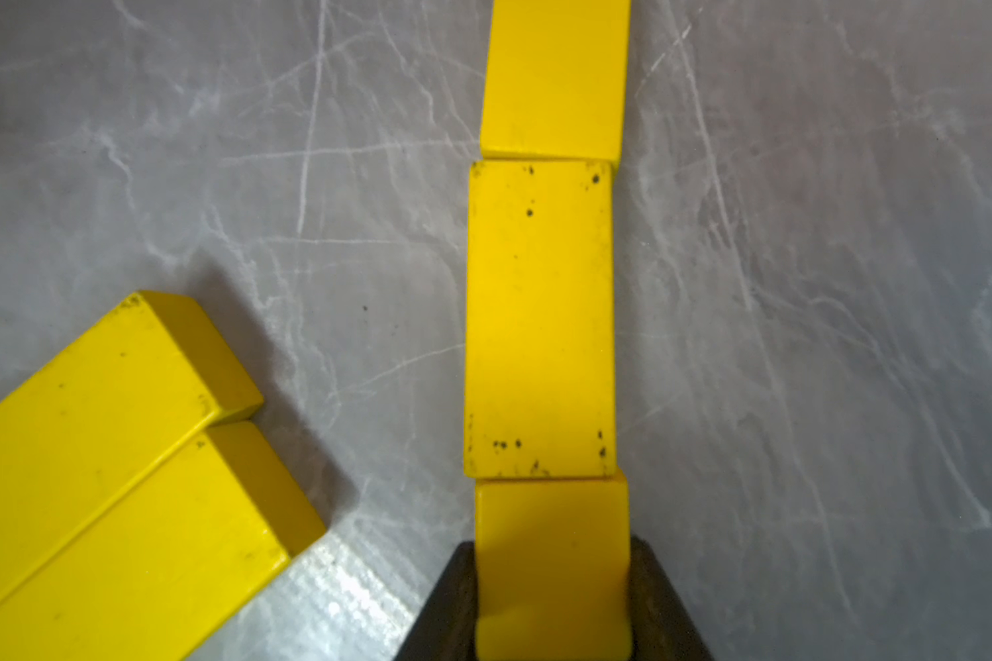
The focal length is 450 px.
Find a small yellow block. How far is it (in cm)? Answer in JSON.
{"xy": [553, 530], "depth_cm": 8.8}
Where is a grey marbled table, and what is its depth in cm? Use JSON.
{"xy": [896, 269], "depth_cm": 10.8}
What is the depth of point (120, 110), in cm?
11.2
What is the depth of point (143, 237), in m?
0.109
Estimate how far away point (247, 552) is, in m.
0.086
